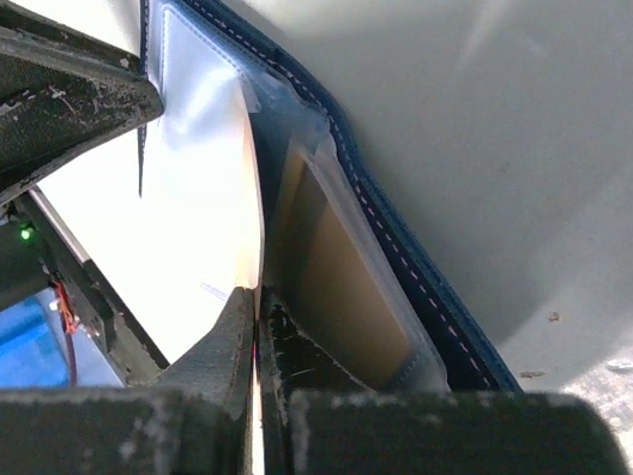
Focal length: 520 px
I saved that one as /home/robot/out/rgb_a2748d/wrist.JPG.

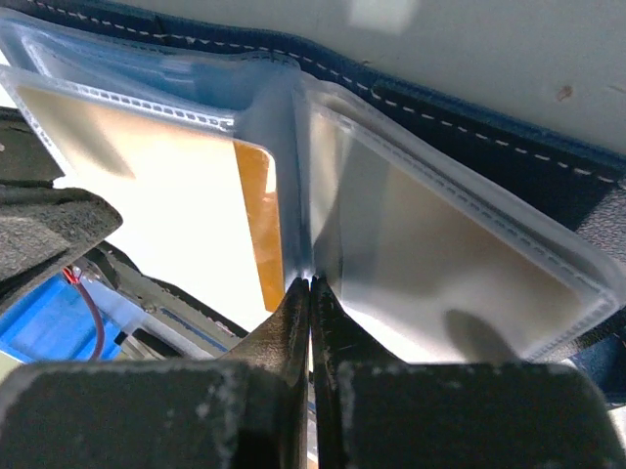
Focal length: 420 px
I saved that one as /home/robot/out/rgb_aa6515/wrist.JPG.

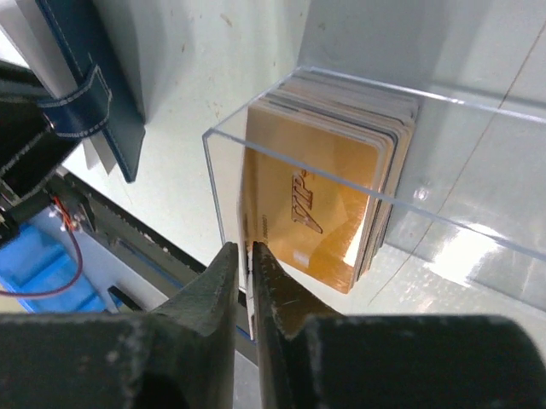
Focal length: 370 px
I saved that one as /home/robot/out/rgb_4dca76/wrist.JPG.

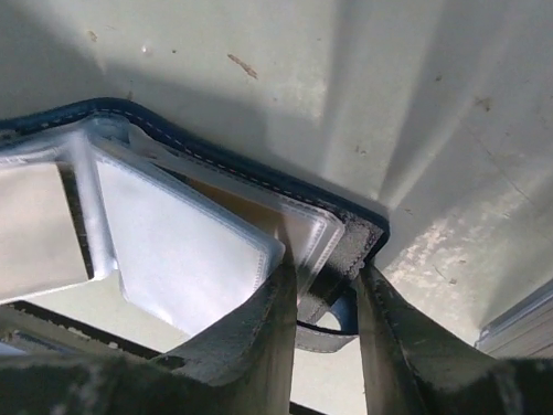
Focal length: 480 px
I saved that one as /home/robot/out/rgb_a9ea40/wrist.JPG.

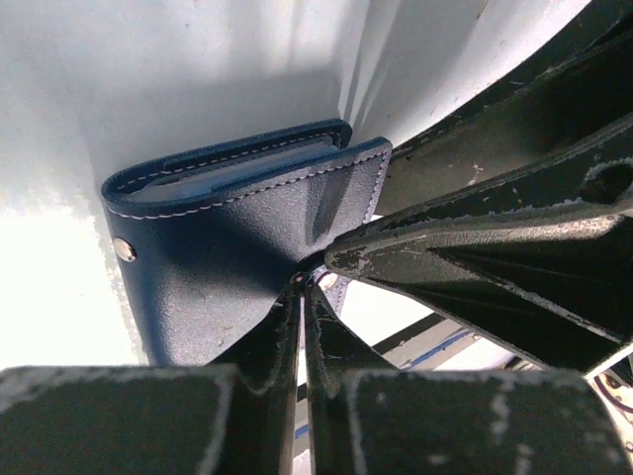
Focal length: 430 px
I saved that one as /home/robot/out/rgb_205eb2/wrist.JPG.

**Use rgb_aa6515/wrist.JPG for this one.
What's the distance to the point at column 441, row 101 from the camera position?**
6.9 cm

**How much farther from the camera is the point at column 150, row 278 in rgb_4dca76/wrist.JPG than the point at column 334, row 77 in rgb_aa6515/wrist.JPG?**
39.3 cm

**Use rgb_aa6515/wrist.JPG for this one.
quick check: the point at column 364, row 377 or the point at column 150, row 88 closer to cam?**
the point at column 364, row 377

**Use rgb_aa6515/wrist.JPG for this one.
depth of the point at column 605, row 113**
5.8 cm

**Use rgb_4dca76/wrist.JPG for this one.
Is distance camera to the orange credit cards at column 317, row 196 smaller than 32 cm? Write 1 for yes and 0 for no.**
1

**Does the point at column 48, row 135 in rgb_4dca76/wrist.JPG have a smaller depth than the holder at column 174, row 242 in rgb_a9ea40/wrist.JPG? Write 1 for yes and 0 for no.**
0

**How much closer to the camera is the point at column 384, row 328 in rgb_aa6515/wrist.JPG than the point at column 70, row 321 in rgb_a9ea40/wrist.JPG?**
20.1 cm

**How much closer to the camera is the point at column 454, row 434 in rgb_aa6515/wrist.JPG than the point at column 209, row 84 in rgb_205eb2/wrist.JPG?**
6.6 cm

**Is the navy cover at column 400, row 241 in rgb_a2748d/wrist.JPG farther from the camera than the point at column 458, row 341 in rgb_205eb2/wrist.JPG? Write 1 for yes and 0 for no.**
0

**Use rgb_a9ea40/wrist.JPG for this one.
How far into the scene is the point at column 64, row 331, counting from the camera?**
33.5 cm

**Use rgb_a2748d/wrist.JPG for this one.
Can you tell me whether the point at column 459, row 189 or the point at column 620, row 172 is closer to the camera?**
the point at column 620, row 172

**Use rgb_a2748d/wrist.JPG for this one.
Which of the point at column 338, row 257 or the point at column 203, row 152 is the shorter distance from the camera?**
the point at column 338, row 257

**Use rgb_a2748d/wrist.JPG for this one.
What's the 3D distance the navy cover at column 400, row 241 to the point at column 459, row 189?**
1.7 cm

